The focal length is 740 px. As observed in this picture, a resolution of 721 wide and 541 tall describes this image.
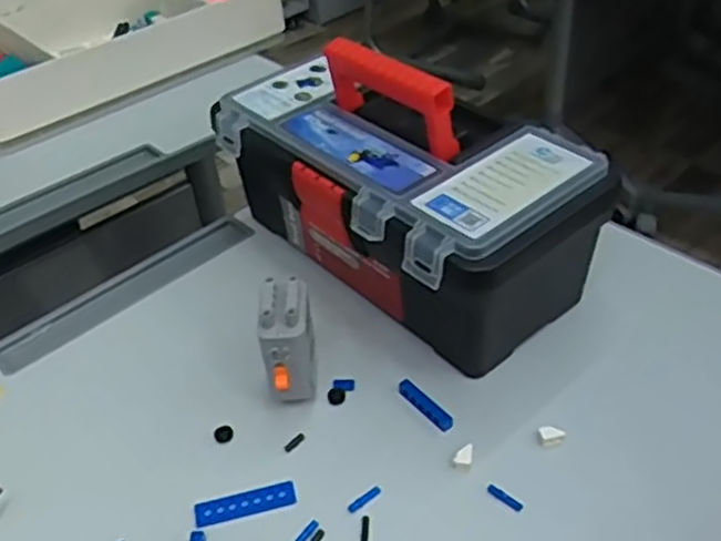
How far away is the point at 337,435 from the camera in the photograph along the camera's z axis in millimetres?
513

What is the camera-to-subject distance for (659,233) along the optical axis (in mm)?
1586

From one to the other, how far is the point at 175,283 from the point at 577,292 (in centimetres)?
33.1

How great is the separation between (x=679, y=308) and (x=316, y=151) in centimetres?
30.6

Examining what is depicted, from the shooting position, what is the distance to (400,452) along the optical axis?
0.495 metres

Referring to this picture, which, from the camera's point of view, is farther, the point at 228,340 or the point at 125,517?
the point at 228,340

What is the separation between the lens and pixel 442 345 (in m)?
0.541

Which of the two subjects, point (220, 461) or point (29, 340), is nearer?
point (220, 461)

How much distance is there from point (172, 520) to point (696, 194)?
52.15 inches

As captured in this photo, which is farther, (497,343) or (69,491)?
(497,343)

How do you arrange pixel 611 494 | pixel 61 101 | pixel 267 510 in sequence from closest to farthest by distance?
pixel 267 510 → pixel 611 494 → pixel 61 101

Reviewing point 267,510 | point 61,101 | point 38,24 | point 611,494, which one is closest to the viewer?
point 267,510

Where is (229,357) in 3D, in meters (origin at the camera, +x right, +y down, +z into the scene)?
(-0.103, 0.068, 0.580)

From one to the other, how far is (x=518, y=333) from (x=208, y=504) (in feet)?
0.893

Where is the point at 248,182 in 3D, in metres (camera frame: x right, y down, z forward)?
(-0.100, -0.078, 0.657)

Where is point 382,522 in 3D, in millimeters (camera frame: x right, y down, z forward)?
(14, 156, 457)

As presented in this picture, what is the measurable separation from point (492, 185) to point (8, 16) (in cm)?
87.3

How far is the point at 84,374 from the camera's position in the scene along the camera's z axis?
22.35 inches

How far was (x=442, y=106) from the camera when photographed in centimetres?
50.2

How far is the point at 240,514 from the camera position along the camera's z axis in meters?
0.466

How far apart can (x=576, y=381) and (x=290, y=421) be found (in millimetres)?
234

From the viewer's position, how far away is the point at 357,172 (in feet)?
1.722

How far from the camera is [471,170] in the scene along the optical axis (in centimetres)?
52.1
